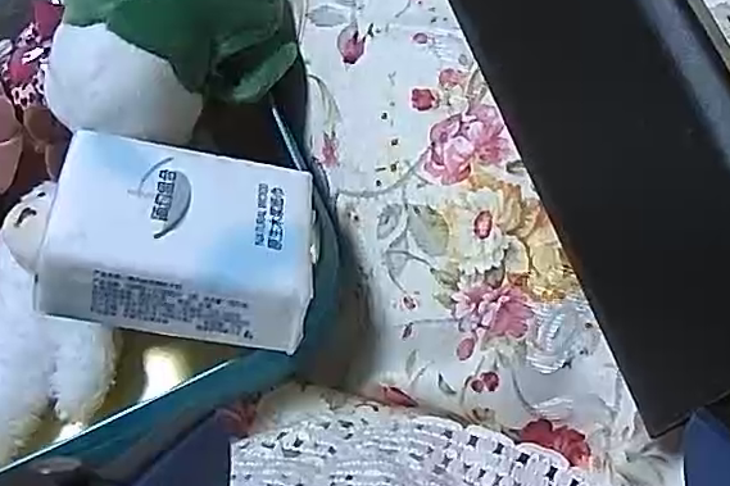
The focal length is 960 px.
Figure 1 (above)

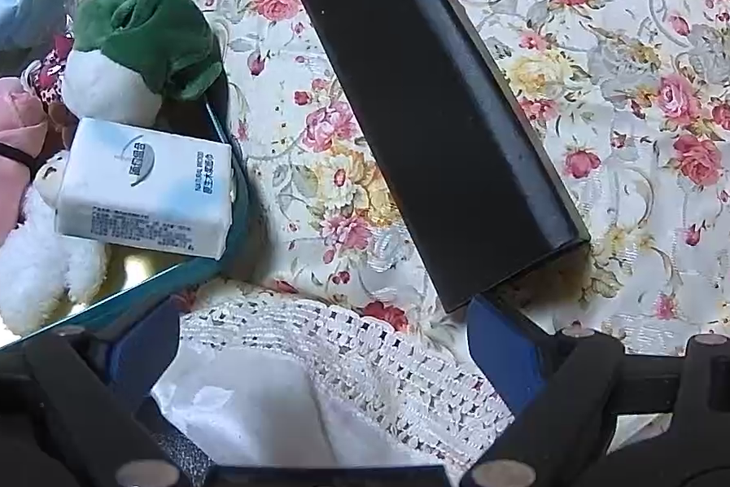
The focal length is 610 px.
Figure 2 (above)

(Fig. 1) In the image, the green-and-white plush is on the left.
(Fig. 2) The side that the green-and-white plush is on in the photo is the left.
